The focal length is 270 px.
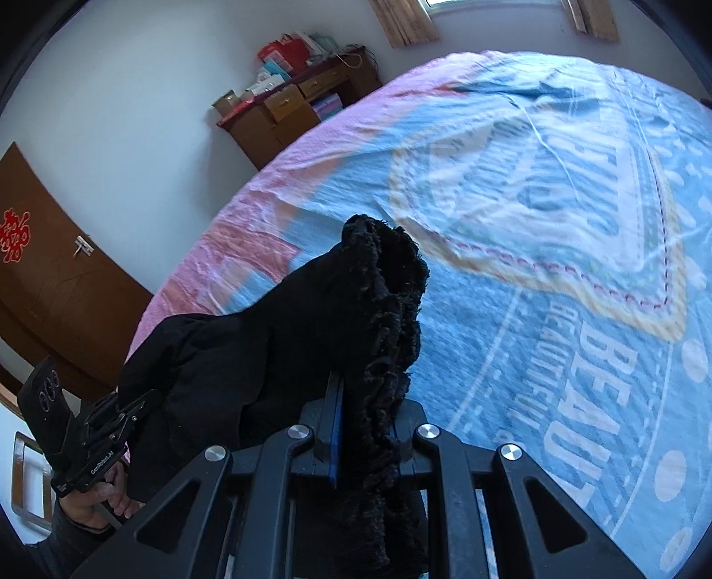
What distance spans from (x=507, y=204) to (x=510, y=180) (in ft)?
0.118

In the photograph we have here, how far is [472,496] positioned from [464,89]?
56.9 cm

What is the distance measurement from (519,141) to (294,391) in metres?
0.313

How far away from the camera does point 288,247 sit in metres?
0.268

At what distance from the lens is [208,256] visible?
0.334 meters

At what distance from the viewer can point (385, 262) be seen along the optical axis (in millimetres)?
116

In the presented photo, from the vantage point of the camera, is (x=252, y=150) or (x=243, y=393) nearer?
(x=243, y=393)

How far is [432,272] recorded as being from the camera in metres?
0.180

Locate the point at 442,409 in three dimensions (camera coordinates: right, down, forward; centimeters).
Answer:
(4.3, 5.4, 13.0)

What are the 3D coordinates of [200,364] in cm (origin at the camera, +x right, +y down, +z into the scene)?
(-12.3, 4.5, 18.3)

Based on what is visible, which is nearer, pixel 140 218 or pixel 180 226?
pixel 140 218

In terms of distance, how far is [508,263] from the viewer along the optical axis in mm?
156

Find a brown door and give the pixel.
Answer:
(53, 285)

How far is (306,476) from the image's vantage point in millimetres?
62

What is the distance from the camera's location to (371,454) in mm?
77

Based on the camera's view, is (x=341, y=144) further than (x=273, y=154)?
No

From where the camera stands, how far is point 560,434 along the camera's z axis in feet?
0.306

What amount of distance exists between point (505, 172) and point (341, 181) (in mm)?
178
